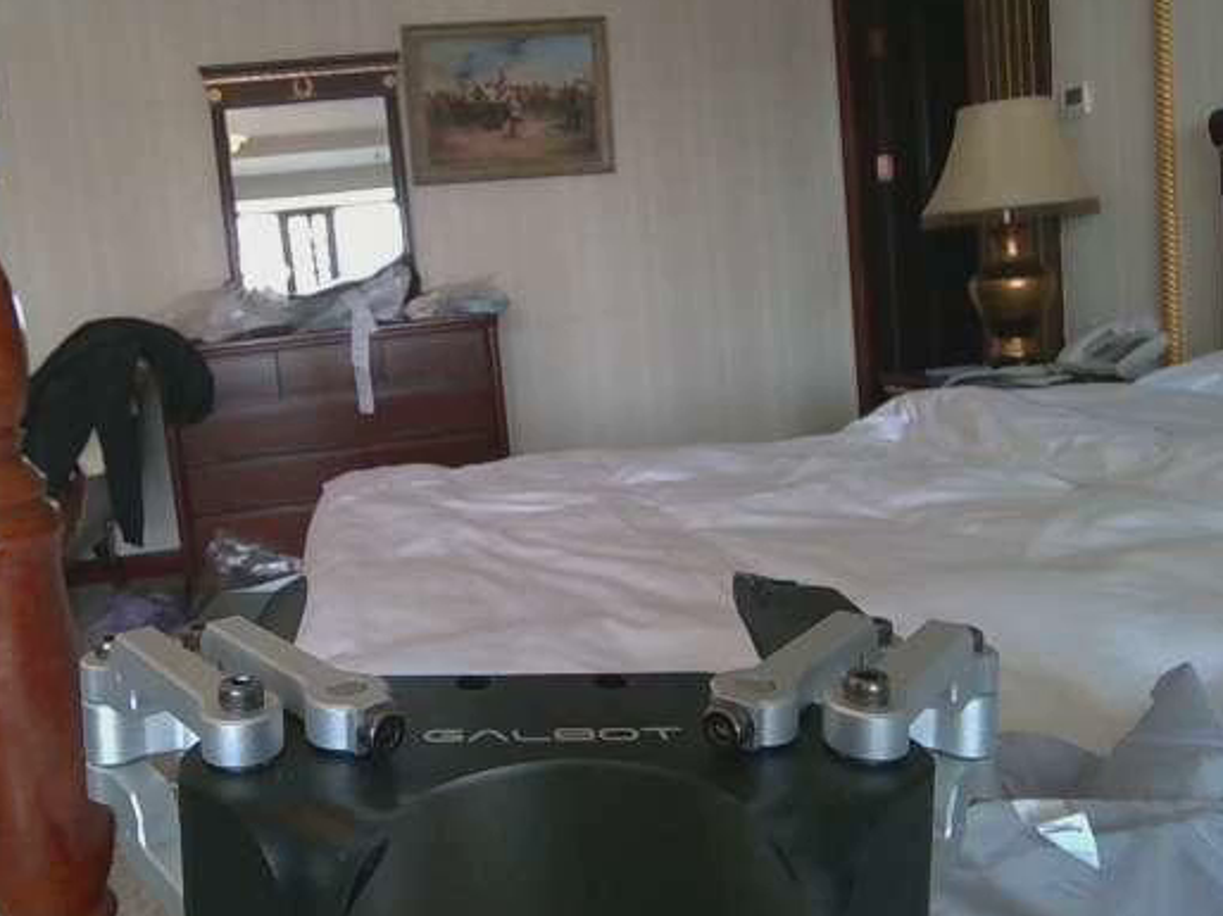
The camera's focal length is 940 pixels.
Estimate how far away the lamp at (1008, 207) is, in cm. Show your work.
True size ≈ 58.3 cm
Edges: (963, 107), (1050, 301)
Size in the image = √((1050 - 963)² + (301 - 107)²) = 213 px
Depth = focal length × true size / size in the image = 940 × 58.3 / 213 = 257.3 cm
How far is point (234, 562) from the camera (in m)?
3.135
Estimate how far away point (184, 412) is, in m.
3.093
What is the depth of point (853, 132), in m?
3.777
